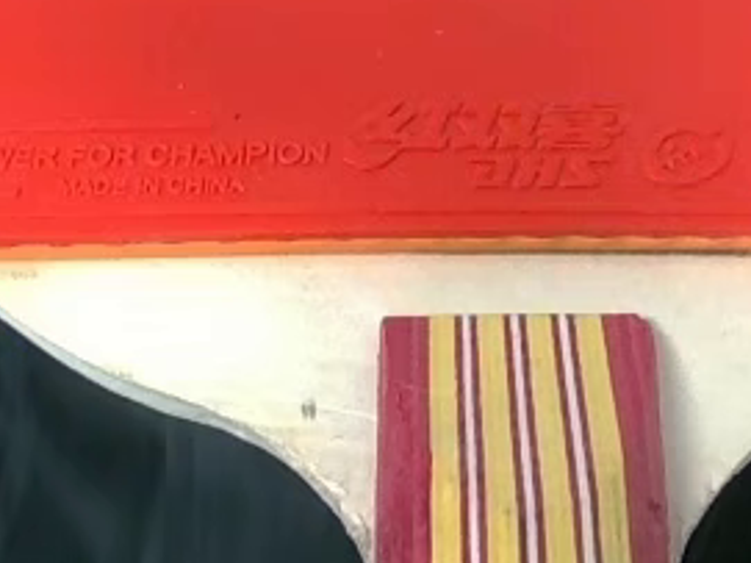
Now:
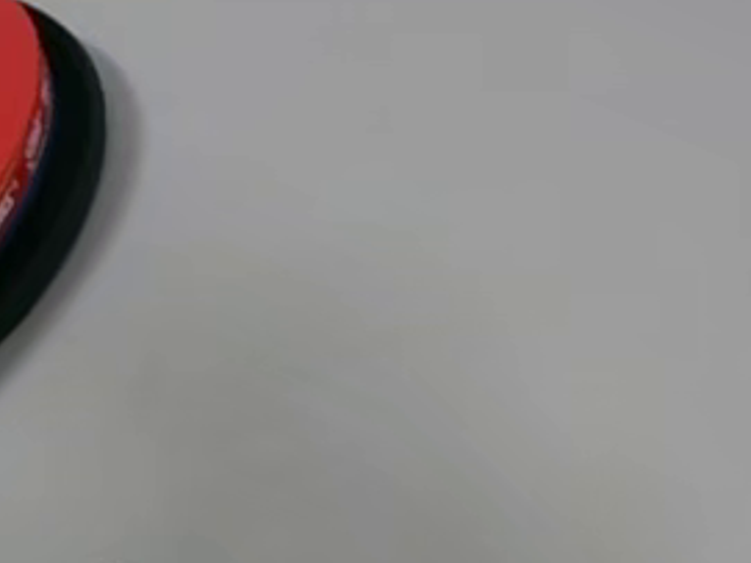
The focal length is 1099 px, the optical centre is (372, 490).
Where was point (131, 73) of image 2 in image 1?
out of view
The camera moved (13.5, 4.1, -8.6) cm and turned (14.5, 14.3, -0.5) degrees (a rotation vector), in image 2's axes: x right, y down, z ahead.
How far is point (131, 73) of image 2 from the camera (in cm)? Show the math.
Match in image 1: out of view, so can't triangulate
Depth ≈ 30.3 cm
